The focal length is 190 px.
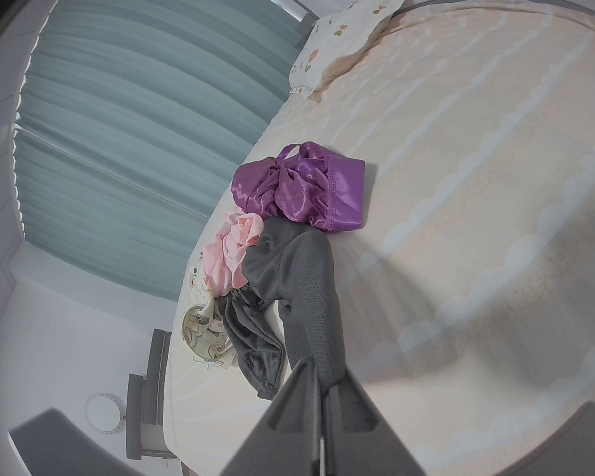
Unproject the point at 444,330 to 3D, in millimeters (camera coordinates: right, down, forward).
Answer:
(90, 55, 90)

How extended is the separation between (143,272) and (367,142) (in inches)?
110.95

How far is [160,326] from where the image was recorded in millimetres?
2160

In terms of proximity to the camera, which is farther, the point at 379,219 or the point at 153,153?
the point at 153,153

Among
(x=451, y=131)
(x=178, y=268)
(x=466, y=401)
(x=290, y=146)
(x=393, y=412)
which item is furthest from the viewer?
(x=178, y=268)

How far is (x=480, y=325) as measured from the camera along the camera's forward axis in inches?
2.93

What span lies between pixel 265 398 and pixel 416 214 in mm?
247

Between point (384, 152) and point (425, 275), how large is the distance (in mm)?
149

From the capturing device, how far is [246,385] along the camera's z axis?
23.4cm

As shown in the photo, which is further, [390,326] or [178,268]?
[178,268]

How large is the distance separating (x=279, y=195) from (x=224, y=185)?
1535mm

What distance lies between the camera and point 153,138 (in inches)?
48.51

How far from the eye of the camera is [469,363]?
0.226 ft

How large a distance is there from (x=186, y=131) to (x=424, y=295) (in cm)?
170.8

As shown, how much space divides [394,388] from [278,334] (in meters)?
0.153

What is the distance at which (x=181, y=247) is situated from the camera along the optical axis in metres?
1.963

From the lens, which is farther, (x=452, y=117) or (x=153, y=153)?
(x=153, y=153)

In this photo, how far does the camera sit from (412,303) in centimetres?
11.6

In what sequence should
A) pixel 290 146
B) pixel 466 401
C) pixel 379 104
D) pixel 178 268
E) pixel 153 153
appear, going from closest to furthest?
pixel 466 401
pixel 379 104
pixel 290 146
pixel 153 153
pixel 178 268

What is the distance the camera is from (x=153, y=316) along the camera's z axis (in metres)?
2.182

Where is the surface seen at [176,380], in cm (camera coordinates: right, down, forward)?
(-54.9, 60.1, 64.0)

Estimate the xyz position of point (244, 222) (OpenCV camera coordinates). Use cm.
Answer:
(-7.6, -2.2, 27.7)

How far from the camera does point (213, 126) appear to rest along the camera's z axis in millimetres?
1295
